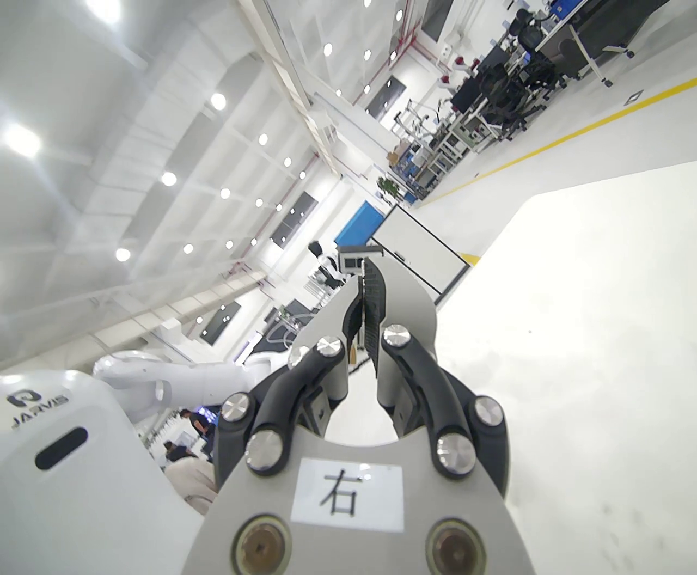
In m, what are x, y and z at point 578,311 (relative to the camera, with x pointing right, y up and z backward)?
(0.285, -0.042, -0.318)

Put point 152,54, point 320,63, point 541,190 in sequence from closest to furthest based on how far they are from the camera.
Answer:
point 541,190, point 152,54, point 320,63

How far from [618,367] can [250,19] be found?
4.44 metres

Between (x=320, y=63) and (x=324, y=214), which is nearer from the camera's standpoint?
(x=320, y=63)

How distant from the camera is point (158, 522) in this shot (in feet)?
1.02

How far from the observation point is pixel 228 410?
2.77 inches

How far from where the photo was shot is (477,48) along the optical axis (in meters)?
4.99

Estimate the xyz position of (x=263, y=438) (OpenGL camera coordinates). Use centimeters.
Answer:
(-2.1, -3.8, -6.0)

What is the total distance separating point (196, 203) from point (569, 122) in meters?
5.15

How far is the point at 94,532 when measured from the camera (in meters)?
0.26

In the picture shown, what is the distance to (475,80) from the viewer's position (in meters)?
3.99

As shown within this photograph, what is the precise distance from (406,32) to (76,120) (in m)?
6.67

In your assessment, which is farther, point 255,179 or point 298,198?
point 298,198

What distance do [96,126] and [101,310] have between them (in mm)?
2854

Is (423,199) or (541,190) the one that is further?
(423,199)

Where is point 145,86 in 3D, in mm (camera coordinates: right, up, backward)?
(-2208, 2038, -2573)

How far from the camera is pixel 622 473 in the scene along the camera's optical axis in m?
0.18

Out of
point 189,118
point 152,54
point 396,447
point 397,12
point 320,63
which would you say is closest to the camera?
point 396,447

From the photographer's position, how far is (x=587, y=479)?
204mm

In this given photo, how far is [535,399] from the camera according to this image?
29.7 centimetres

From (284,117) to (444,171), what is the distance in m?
3.53

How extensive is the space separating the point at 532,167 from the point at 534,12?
2002 millimetres

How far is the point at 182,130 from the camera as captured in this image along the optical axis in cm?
325.4
